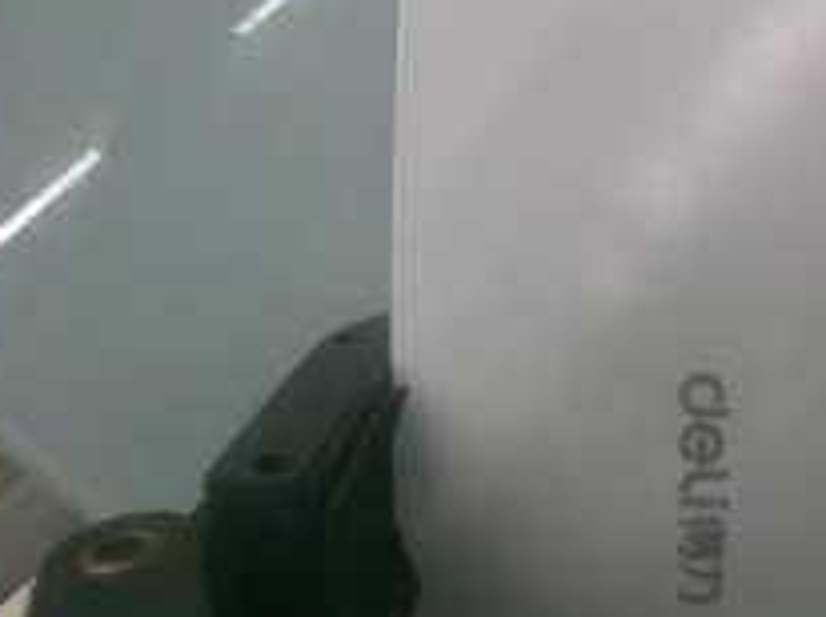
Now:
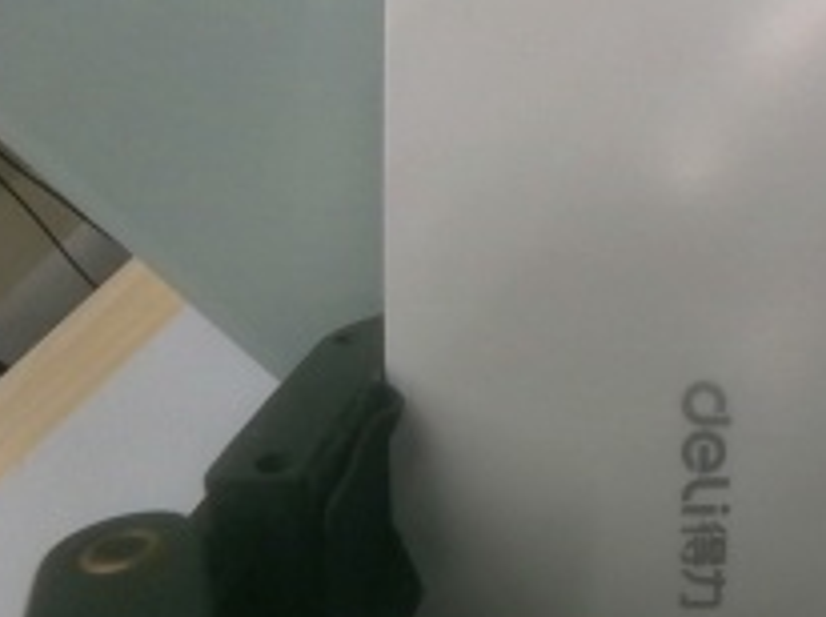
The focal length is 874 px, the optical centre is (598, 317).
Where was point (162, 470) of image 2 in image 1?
hidden
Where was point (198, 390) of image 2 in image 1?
hidden
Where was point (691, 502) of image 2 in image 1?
moved
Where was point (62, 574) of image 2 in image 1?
on the gripper
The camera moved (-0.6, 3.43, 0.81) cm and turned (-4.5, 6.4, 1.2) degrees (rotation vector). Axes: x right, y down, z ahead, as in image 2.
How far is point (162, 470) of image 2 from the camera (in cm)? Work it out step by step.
Match in image 1: hidden, so can't triangulate
Depth ≈ 29.9 cm
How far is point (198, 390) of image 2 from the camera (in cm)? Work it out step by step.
Match in image 1: hidden, so can't triangulate
Depth ≈ 31.7 cm
